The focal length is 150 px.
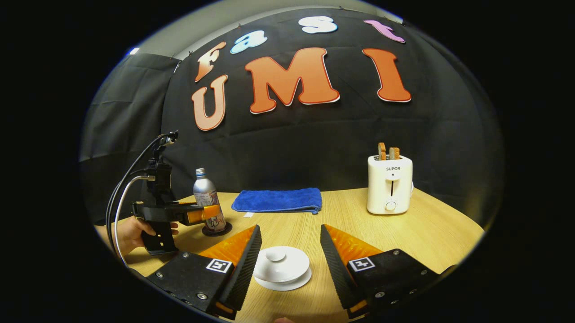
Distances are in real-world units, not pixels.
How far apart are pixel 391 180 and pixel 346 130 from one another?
0.255 metres

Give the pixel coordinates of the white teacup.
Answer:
[282, 264]

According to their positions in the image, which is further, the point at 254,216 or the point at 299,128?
the point at 299,128

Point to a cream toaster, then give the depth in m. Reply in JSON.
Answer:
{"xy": [390, 184], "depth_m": 0.254}

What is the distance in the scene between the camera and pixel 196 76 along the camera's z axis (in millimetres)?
526

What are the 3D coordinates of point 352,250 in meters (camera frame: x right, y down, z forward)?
(0.052, 0.078, 0.087)

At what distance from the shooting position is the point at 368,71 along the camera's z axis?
1.112 feet

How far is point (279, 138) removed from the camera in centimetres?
50.9

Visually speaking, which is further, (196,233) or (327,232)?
(196,233)

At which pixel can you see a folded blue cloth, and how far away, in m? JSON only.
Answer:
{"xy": [276, 200], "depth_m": 0.462}

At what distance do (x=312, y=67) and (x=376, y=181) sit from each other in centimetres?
47.0

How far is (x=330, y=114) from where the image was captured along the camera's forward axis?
436 millimetres

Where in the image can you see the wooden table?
(426,233)

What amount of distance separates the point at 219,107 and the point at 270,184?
44.6 cm

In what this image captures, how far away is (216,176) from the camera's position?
2.142 feet

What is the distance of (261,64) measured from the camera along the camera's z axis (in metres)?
0.435

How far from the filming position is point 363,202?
37.6 centimetres

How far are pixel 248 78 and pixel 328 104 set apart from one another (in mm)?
345

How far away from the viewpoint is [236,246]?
0.101 metres

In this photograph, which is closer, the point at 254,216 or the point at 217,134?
the point at 254,216

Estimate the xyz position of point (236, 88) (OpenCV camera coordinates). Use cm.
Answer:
(-21.5, -36.9, 49.2)
